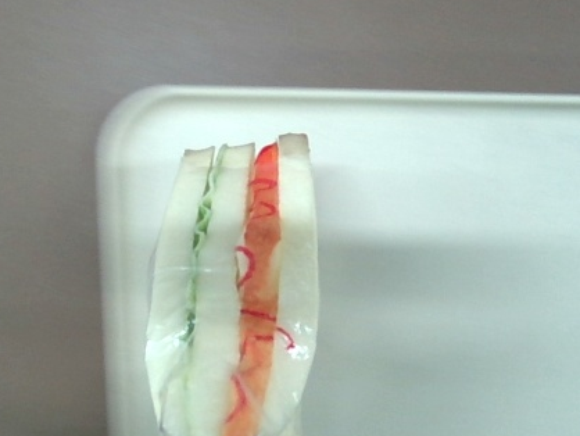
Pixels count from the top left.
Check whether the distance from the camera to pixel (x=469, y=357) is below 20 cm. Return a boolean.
false

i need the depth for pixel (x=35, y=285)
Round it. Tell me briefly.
Estimated at 26 cm.

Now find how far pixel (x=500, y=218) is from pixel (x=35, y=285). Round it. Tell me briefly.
roughly 24 cm

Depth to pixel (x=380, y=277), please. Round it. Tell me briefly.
Maybe 27 cm.

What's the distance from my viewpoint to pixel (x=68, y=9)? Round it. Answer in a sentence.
I'd say 25 cm.

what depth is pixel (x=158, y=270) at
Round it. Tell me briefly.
Approximately 14 cm.

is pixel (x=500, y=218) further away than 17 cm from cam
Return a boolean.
true

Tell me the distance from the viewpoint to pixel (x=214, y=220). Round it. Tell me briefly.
Close to 15 cm.

